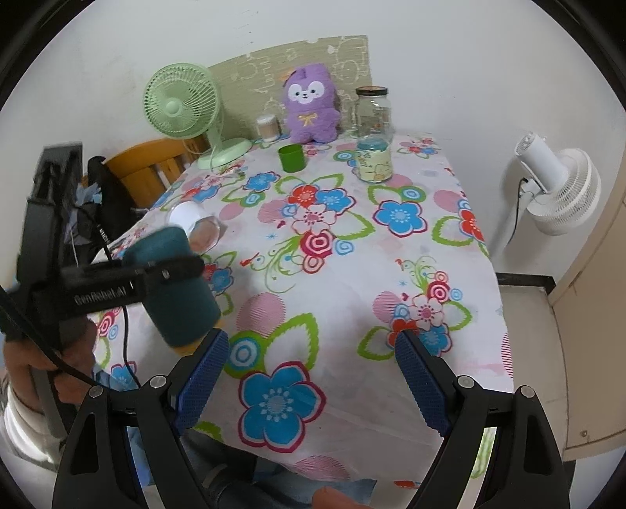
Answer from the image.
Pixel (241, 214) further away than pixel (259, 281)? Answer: Yes
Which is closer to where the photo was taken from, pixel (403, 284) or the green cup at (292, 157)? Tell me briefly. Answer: Pixel (403, 284) is the nearer one.
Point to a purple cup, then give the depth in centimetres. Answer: I can't spot any purple cup.
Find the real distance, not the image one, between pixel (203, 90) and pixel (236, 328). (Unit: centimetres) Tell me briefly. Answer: ~52.3 centimetres
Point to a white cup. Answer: (192, 219)
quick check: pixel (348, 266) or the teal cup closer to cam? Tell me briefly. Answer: That would be the teal cup.
